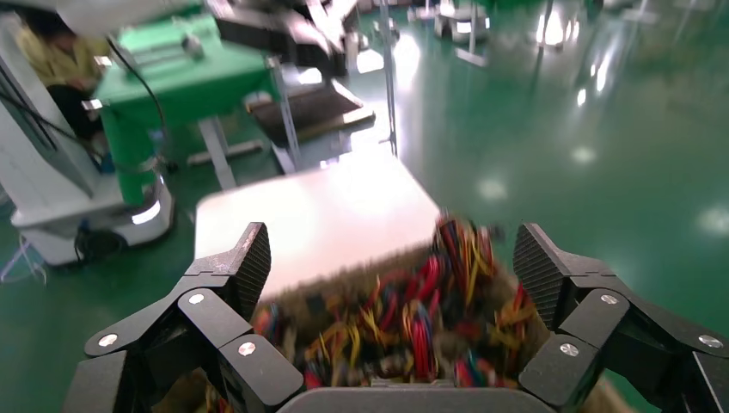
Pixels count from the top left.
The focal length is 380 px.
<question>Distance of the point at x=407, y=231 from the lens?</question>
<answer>Approximately 0.79 m.</answer>
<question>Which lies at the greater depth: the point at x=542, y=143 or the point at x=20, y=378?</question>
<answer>Looks like the point at x=542, y=143.</answer>
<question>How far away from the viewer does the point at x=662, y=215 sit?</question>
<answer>The depth is 1.54 m.</answer>
